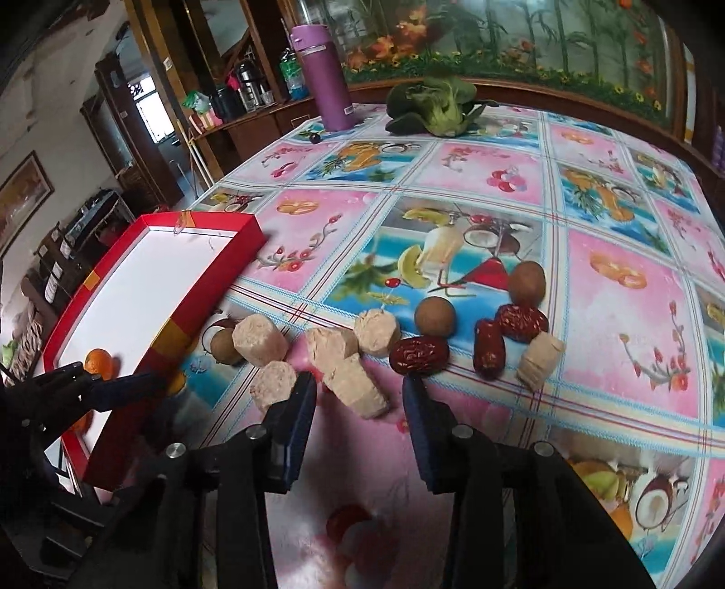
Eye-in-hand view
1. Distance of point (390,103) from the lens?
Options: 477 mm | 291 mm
291 mm
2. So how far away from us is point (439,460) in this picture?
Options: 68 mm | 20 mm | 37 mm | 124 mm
68 mm
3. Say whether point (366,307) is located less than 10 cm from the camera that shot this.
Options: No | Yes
No
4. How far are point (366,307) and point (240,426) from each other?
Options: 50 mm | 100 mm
100 mm
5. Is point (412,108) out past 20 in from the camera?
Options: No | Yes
No
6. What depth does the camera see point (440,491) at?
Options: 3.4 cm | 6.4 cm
6.4 cm
